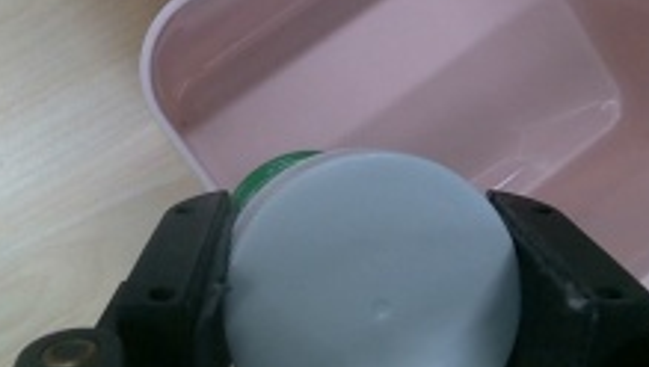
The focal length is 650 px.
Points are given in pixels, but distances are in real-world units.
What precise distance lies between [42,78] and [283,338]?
25.0 cm

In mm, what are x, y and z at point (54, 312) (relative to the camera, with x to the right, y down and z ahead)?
(-126, 60, 293)

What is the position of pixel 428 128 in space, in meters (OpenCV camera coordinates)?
(0.052, -0.028, 0.331)

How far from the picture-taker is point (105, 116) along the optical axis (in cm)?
29.7

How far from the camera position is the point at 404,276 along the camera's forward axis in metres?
0.087

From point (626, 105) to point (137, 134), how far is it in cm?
25.3

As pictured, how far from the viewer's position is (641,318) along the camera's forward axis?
74 millimetres

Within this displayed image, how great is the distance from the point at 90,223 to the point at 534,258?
25.1 centimetres

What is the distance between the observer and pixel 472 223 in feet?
0.293

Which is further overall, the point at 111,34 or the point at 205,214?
the point at 111,34

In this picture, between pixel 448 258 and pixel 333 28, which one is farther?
pixel 333 28

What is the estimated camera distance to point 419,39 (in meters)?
0.329

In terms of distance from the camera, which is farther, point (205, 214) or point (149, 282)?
point (205, 214)

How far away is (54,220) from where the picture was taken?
0.959 ft

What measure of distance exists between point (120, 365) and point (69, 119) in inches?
9.93

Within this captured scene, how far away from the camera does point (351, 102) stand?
0.320m

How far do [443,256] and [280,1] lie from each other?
0.242 meters

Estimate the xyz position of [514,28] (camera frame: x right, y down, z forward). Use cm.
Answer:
(9.8, -8.1, 34.0)

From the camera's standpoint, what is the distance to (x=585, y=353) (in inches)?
2.93

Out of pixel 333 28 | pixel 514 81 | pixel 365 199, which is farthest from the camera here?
pixel 514 81

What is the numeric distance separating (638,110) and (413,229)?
0.297 m

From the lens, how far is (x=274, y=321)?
8.5 centimetres

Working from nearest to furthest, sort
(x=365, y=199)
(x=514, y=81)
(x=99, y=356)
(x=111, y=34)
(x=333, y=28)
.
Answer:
(x=99, y=356) < (x=365, y=199) < (x=111, y=34) < (x=333, y=28) < (x=514, y=81)
